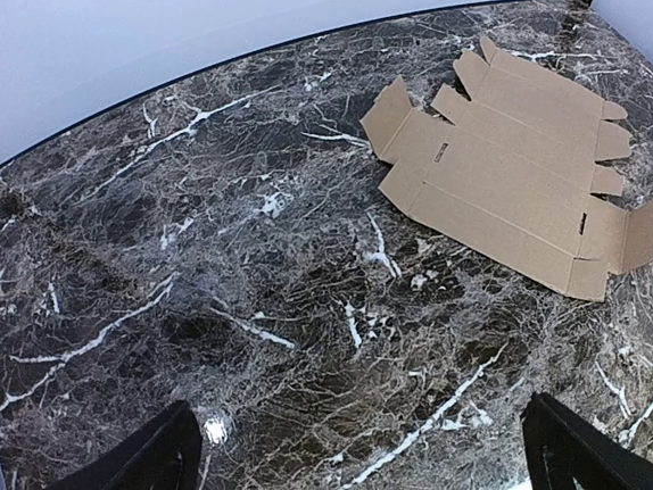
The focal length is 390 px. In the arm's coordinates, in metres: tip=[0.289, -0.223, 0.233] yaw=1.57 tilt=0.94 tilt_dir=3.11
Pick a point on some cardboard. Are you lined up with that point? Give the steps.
Cardboard: at (504, 177)
Spot straight below the gripper: (351, 422)
Offset right in the image ≈ 0.167 m
Offset up in the image ≈ 0.236 m
Image right, in the arm's axes = (cos(yaw), sin(yaw)) = (cos(1.57), sin(1.57)) = (0.001, 1.000)
Image up, in the arm's axes = (-sin(yaw), cos(yaw)) = (-1.000, 0.001)
Move = offset right * image right + offset up * image up = 0.167 * (0.001, 1.000) + 0.236 * (-1.000, 0.001) = (-0.236, 0.167) m
New position = tip + move = (0.289, -0.223) + (-0.236, 0.167) = (0.053, -0.056) m
Length of the move = sqrt((-0.236)^2 + 0.167^2) = 0.289 m
Lined up (within 0.02 m)? 0.289 >= 0.02, so no
